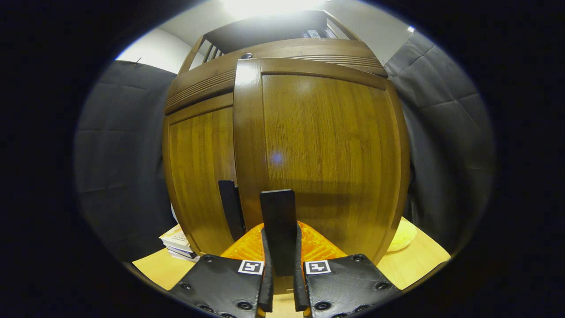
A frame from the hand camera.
I wonder if the spot at (388,137) is further away from the camera than the spot at (190,239). (yes/no)

No

Is it the spot at (205,100) or the spot at (329,164) that's farther from the camera?

The spot at (205,100)

Tell me how far it is between the spot at (205,100) and the spot at (362,127). (in centimeters)

Approximately 31.0 centimeters

Tell me how far into the scene the spot at (249,67) sits, measured from the camera. (in centimeters)

Approximately 14.7 centimeters

At what distance from the camera does the spot at (338,81) appear in centimeters?

Approximately 15.6 centimeters

the depth at the spot at (362,127) in centimeters?

Approximately 16.7 centimeters

Determine the distance from the spot at (388,137) to the spot at (190,239). (in centimeters)

Approximately 57.8 centimeters

